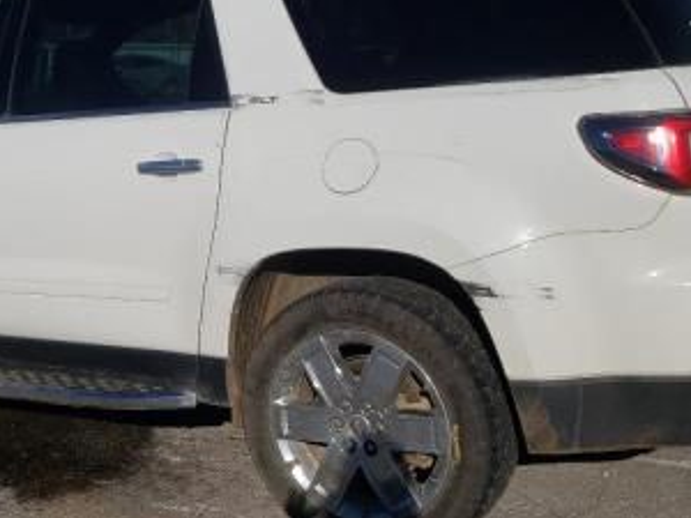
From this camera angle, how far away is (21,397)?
4395mm

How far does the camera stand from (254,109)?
373cm

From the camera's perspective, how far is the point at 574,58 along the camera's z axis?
3.41 m

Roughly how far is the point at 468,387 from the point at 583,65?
946 millimetres

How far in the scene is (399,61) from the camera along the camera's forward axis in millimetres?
3598

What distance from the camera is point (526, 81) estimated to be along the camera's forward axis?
3412 mm

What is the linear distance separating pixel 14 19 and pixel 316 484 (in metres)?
1.99

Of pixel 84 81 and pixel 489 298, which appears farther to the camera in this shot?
pixel 84 81

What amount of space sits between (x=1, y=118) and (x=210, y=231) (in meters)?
1.03

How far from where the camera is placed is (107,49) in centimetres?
414

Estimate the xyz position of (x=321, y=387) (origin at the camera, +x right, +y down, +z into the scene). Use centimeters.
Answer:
(-8, 39, 372)

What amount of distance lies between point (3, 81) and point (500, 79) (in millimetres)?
1868

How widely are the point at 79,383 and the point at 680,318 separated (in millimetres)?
2071

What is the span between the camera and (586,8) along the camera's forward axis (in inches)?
137

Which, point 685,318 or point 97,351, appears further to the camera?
point 97,351

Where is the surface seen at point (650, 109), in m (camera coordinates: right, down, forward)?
(0.79, -0.39, 3.25)

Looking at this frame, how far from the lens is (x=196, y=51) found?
3.91 metres

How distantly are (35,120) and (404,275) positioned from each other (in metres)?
1.46

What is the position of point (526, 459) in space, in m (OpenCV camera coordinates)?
(0.65, 0.72, 4.47)

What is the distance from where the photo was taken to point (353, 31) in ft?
12.1

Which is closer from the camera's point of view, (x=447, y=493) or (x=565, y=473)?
(x=447, y=493)
